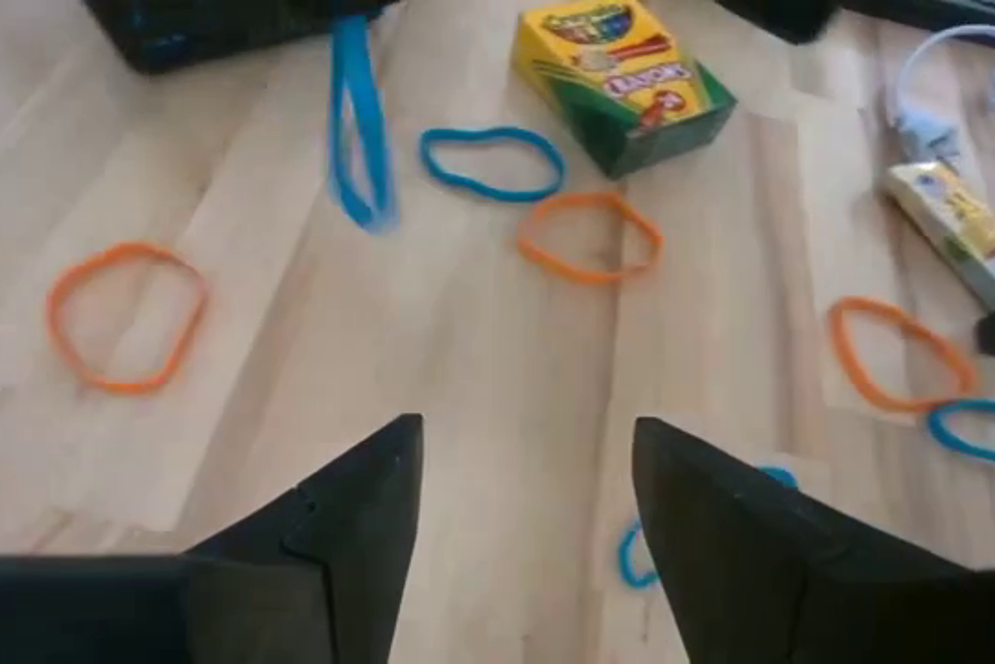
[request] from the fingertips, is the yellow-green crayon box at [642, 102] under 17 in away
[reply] Yes.
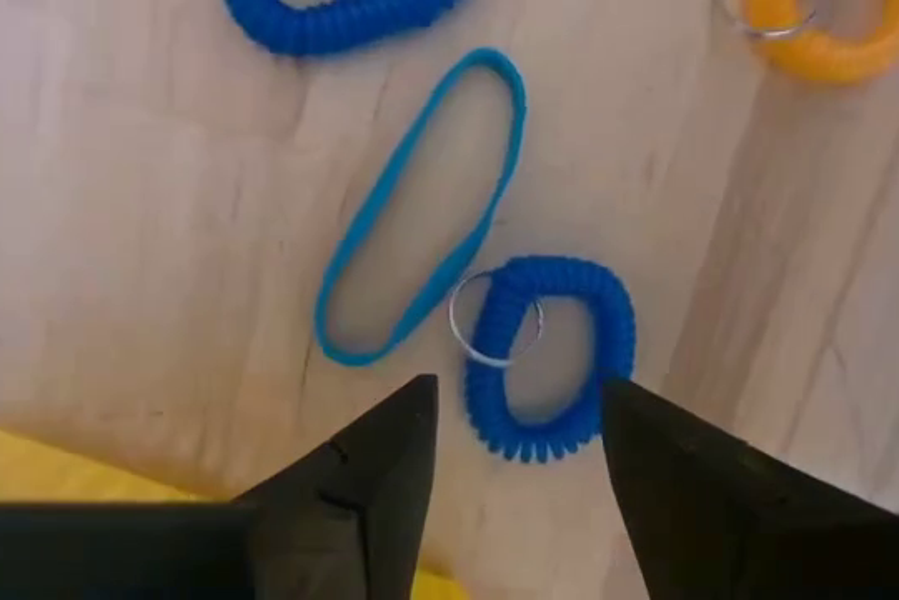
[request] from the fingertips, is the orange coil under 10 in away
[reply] Yes.
